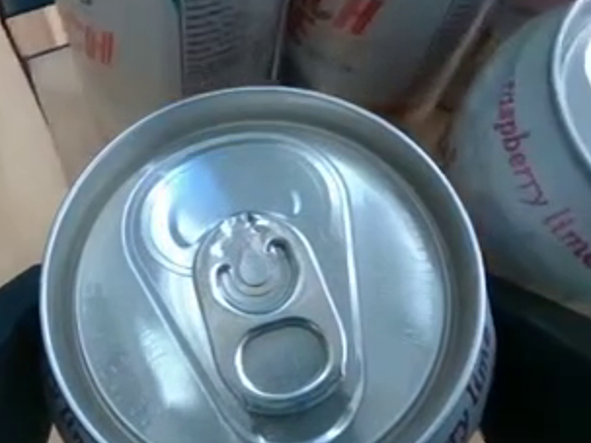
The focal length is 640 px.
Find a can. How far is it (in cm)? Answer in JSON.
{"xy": [270, 332], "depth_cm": 7.8}
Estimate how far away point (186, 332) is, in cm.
7.9
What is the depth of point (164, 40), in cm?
13.5
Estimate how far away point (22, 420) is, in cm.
8.3
